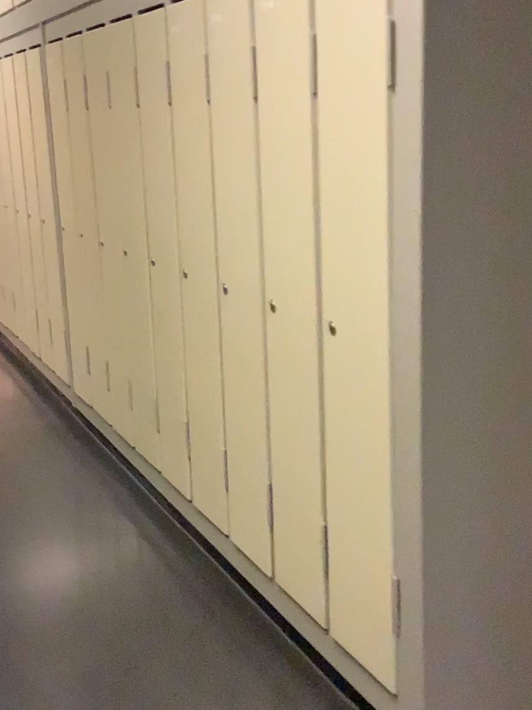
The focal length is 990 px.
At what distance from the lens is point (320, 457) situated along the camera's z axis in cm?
235

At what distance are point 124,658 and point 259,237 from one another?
119cm

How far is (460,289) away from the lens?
1.92m

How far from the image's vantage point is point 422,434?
1.96 meters

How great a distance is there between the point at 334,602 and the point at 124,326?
66.7 inches

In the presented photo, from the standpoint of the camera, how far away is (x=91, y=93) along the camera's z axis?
12.6 feet

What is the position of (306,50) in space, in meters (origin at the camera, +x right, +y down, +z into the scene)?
(0.09, -0.67, 2.16)

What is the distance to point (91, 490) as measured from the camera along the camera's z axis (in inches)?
156

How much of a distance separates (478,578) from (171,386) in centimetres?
151

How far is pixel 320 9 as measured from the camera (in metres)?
2.08

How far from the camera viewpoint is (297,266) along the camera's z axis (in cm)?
234

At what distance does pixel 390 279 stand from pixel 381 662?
2.92ft

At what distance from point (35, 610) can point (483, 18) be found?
210 cm

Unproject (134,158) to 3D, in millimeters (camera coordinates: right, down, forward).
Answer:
(-456, -678, 3393)

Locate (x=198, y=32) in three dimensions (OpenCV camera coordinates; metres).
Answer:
(-0.19, -0.91, 2.75)

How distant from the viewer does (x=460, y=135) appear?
1.85 metres

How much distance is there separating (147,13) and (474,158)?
165 cm

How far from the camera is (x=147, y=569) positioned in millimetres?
3244
